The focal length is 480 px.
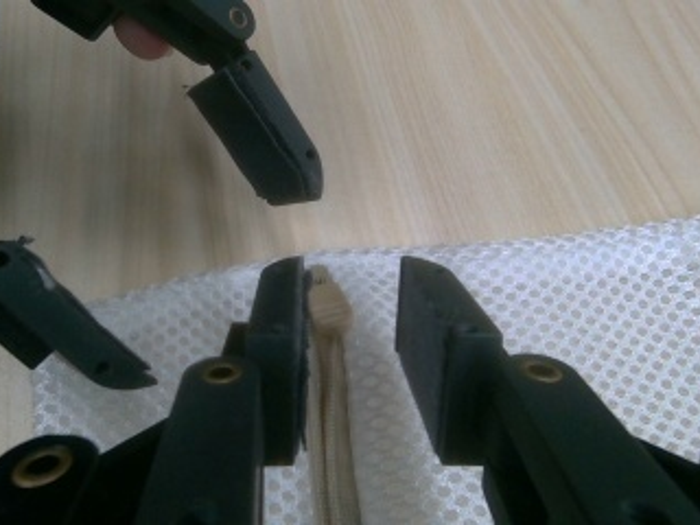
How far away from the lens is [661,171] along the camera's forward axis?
0.537 ft

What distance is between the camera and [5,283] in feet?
0.251

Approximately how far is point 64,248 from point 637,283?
17.5cm

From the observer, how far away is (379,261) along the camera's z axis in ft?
0.476

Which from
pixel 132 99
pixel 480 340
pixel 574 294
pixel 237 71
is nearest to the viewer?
pixel 480 340

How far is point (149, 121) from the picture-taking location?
0.162m

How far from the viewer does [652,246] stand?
151 millimetres

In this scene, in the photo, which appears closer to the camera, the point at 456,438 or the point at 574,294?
the point at 456,438

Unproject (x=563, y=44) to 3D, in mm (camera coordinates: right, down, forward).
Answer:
(79, -81, 184)

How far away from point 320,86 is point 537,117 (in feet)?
0.251

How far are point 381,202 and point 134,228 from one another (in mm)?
80

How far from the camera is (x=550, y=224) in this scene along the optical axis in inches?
6.08

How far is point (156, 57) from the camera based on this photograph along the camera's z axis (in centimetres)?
12.1

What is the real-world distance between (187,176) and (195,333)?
0.184 feet

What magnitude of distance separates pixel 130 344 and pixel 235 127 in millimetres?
65

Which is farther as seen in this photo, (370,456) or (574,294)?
(574,294)

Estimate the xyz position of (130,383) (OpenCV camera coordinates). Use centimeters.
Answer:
(-4.5, 2.5, 9.3)

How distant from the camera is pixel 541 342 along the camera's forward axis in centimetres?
13.9

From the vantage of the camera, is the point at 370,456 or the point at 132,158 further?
the point at 132,158

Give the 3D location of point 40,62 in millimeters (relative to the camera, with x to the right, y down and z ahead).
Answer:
(-118, -77, 171)

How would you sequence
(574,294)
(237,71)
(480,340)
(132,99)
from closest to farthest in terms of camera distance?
(480,340), (237,71), (574,294), (132,99)

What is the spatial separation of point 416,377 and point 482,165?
0.324 feet

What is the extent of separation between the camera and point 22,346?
3.27 inches
